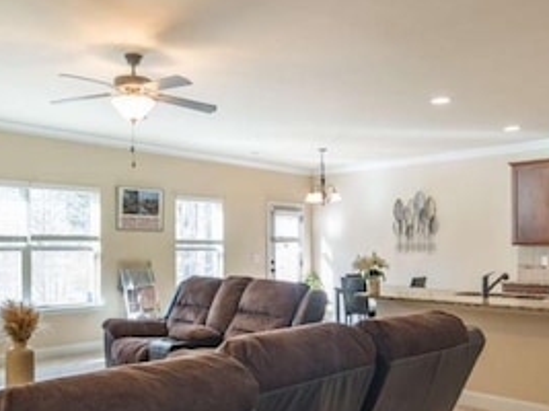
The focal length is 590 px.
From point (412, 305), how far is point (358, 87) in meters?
1.87

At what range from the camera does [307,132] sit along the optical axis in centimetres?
677

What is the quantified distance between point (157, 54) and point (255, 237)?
516cm

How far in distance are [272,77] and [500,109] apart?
7.95 feet

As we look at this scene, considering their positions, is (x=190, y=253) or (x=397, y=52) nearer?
(x=397, y=52)

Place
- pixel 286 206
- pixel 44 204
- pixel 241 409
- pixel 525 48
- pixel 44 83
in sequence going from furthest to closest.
pixel 286 206, pixel 44 204, pixel 44 83, pixel 525 48, pixel 241 409

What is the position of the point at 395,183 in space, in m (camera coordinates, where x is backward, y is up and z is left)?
(-8.94, 0.31, -1.83)

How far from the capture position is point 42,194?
6.49m

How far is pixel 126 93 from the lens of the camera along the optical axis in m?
3.69

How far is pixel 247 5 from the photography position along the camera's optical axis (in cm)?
323

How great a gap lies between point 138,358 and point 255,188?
487 centimetres

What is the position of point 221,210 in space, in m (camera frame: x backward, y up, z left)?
(-8.42, -0.09, 0.78)

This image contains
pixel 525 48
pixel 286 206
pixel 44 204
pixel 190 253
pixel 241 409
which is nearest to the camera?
pixel 241 409

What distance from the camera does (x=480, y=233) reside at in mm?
7924

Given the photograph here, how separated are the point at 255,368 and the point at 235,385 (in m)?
0.15

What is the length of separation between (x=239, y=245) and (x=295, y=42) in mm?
5135

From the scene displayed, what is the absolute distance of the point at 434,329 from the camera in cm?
229

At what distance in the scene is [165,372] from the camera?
1.45m

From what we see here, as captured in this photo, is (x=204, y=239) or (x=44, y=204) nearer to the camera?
(x=44, y=204)

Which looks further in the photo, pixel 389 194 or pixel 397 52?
pixel 389 194

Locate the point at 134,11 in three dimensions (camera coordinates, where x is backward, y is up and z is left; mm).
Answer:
(-3271, 1068, 776)

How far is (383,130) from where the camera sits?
22.0 ft

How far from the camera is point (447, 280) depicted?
8.26m
